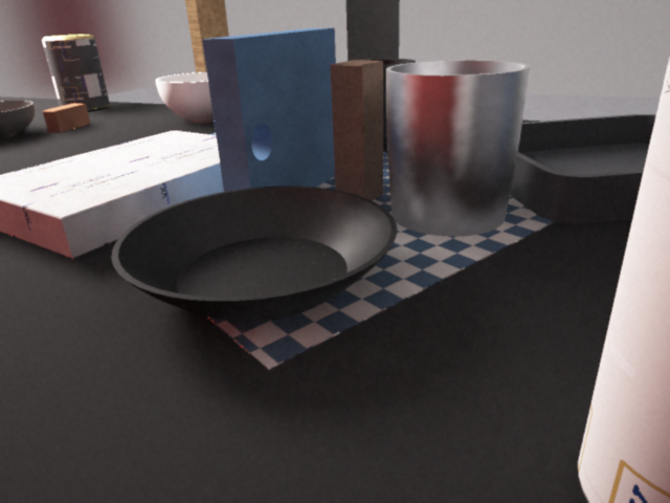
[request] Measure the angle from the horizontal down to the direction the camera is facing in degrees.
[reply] 25°.
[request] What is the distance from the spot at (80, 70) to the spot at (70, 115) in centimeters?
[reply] 14 cm.
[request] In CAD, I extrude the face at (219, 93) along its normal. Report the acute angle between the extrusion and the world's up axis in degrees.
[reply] 90°.
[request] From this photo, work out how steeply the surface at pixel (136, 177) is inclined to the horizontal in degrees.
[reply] 0°.
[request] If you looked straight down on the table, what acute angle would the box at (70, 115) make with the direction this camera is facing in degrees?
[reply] 18°.
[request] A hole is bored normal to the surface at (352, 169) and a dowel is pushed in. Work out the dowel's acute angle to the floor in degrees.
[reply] 0°.
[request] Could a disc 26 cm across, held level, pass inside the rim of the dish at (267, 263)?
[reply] Nope.
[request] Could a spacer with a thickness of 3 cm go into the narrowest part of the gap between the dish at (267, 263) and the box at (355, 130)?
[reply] Yep.
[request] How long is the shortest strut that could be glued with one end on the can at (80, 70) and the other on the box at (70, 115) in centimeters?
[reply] 10 cm.
